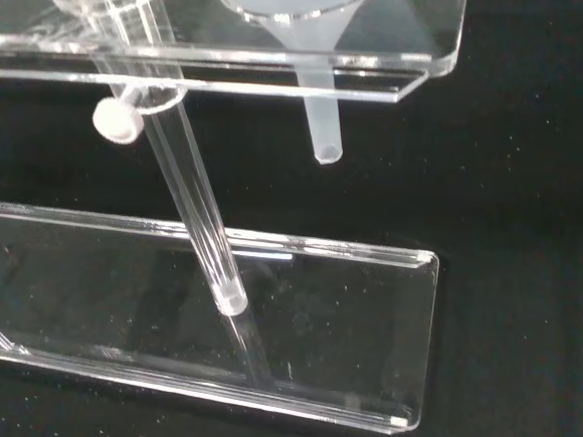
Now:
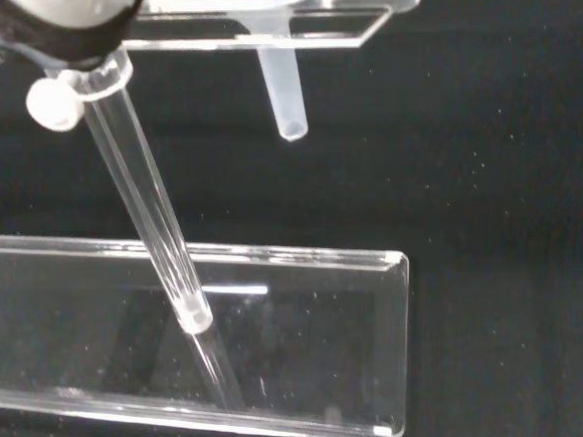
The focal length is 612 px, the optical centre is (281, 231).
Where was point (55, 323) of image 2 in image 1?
[103, 295]
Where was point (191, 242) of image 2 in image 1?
[230, 227]
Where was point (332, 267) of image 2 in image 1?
[364, 261]
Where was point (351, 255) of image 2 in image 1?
[383, 251]
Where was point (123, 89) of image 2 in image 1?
[179, 103]
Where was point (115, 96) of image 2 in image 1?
[172, 110]
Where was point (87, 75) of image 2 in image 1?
[148, 90]
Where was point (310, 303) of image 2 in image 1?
[340, 295]
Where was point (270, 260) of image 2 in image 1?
[305, 250]
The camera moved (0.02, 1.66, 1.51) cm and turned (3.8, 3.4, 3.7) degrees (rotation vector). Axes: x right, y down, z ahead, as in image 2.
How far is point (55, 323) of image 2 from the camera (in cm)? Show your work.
Match in image 1: (103, 295)
Lens distortion: small
Without the rotation = (103, 295) rotated by (-3.8, -3.4, -3.7) degrees = (67, 351)
Parallax in y = 351 - 323 = 28 px
Pixels from centre = 351 - 231 = 120 px
Depth = (focal length * move down - pixels from centre * move ahead) / parallax = (612 * 1.66 - 120 * 1.51) / 28 = (1015.92 - 181.2) / 28 = 834.72 / 28 = 29.8 cm
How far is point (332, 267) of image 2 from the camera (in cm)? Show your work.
Match in image 1: (364, 261)
Lens distortion: small
Without the rotation = (364, 261) rotated by (-3.8, -3.4, -3.7) degrees = (331, 297)
Parallax in y = 297 - 267 = 30 px
Pixels from centre = 297 - 231 = 66 px
Depth = (focal length * move down - pixels from centre * move ahead) / parallax = (612 * 1.66 - 66 * 1.51) / 30 = (1015.92 - 99.66) / 30 = 916.26 / 30 = 30.5 cm
